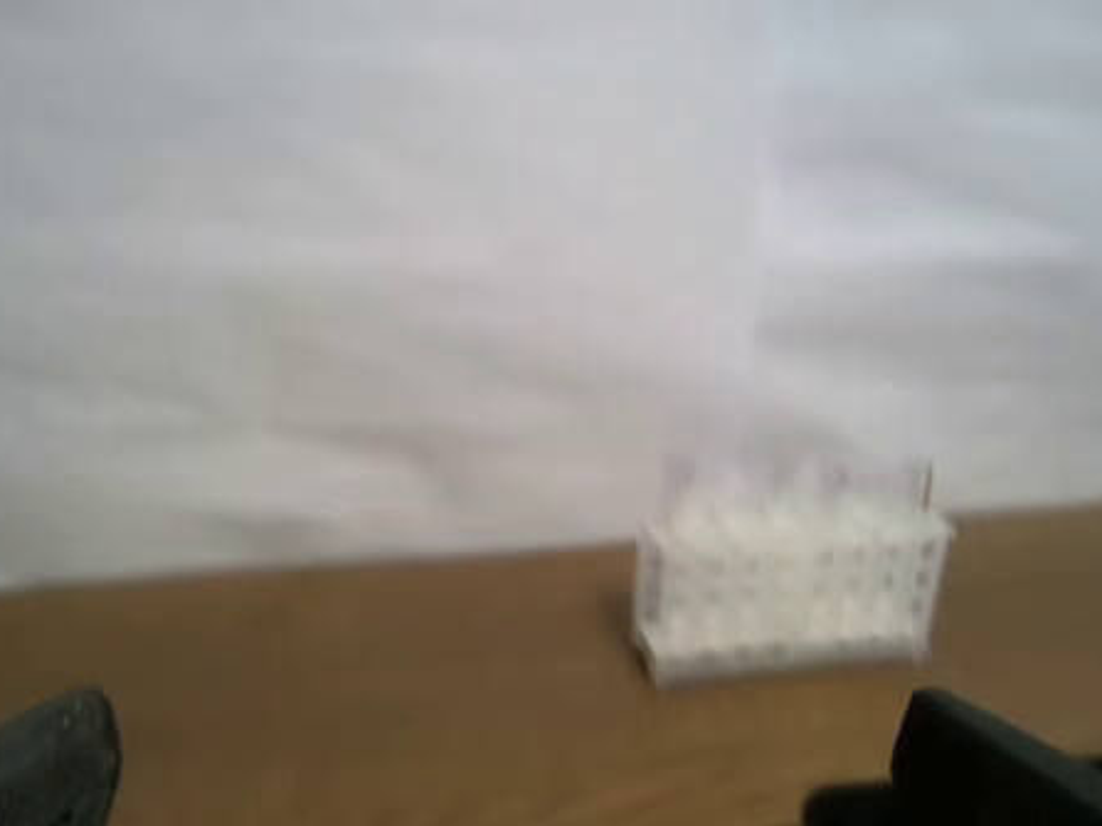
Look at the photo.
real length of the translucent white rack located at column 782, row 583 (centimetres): 18.3
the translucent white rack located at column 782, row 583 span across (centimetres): 9.8
